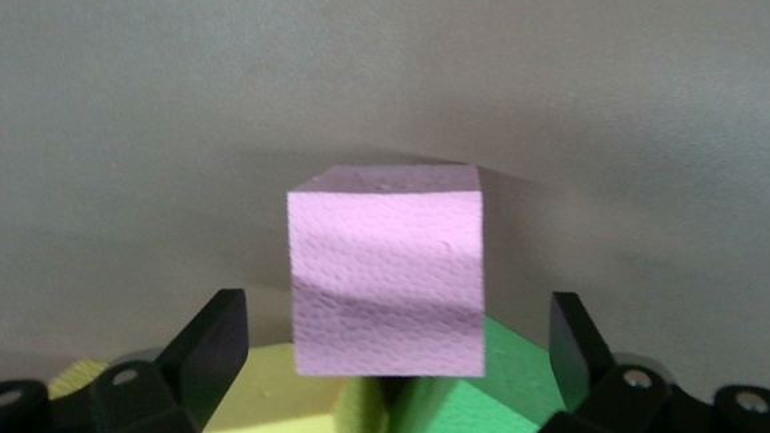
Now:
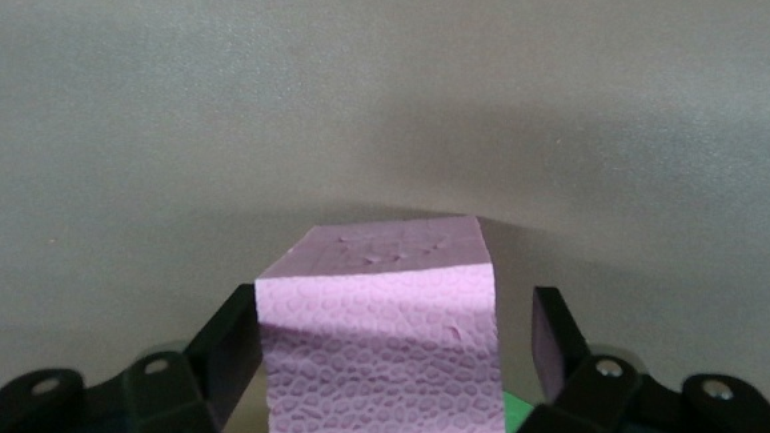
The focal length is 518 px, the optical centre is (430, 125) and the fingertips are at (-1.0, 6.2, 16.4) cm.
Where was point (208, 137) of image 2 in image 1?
[249, 84]
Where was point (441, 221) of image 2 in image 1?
[445, 167]
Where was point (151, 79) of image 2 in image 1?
[202, 30]
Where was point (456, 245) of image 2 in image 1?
[454, 181]
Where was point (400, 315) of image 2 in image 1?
[404, 229]
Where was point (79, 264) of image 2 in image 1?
[136, 185]
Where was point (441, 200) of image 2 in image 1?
[448, 151]
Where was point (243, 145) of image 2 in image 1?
[278, 92]
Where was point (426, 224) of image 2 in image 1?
[432, 168]
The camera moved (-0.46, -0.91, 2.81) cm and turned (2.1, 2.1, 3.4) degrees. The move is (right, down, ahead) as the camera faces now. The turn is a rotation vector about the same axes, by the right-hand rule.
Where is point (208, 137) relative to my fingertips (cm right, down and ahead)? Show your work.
Match in image 1: (249, 84)
Lens distortion: small
Corrected for the turn = (249, 84) rotated by (-2.1, -2.1, -3.4) degrees = (226, 114)
Parallax in y = 114 − 137 = -23 px
Pixels from centre = 114 − 125 = -11 px
Depth = (focal length × move down − pixels from centre × move ahead) ÷ parallax = (518 × (-0.91) − (-11) × 2.81) ÷ (-23) = (-471.38 − (-30.91)) ÷ (-23) = -440.47 ÷ (-23) = 19.2 cm
Right of the camera = (x − centre x) × depth ÷ focal length = (208 − 430) × 19.2 ÷ 518 = -8.2 cm
Down from the camera = (y − centre y) × depth ÷ focal length = (137 − 125) × 19.2 ÷ 518 = 0.4 cm
From the fingertips = (right, down, depth) − fingertips = (-8.2, 0.4, 19.2) − (-1.0, 6.2, 16.4) = (-7.2, -5.8, 2.8) cm
Would closing now pinch that exact spot? no
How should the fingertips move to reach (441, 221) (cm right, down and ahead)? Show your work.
Match in image 1: (445, 167)
Lens distortion: small
Corrected for the turn = (445, 167) rotated by (-2.1, -2.1, -3.4) degrees = (429, 186)
Parallax in y = 186 − 221 = -35 px
Pixels from centre = 186 − 125 = 61 px
Depth = (focal length × move down − pixels from centre × move ahead) ÷ parallax = (518 × (-0.91) − 61 × 2.81) ÷ (-35) = (-471.38 − 171.41) ÷ (-35) = -642.79 ÷ (-35) = 18.4 cm
Right of the camera = (x − centre x) × depth ÷ focal length = (441 − 430) × 18.4 ÷ 518 = 0.4 cm
Down from the camera = (y − centre y) × depth ÷ focal length = (221 − 125) × 18.4 ÷ 518 = 3.4 cm
From the fingertips = (right, down, depth) − fingertips = (0.4, 3.4, 18.4) − (-1.0, 6.2, 16.4) = (1.4, -2.8, 2.0) cm
Would closing now pinch that exact spot? no
